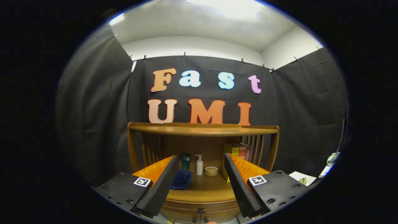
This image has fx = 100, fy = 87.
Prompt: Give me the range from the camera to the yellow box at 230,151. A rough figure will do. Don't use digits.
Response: fifty-two centimetres

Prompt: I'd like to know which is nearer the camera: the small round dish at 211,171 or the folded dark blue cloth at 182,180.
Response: the folded dark blue cloth

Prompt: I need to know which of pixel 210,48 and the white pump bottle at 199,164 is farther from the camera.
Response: pixel 210,48

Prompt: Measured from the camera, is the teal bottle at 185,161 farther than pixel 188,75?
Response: no

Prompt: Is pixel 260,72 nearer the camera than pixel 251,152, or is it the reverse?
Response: pixel 251,152

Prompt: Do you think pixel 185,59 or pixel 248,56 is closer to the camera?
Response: pixel 185,59

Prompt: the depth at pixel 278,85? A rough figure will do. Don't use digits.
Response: one hundred twenty-one centimetres

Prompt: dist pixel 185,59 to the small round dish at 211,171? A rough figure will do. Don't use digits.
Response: one hundred forty-six centimetres

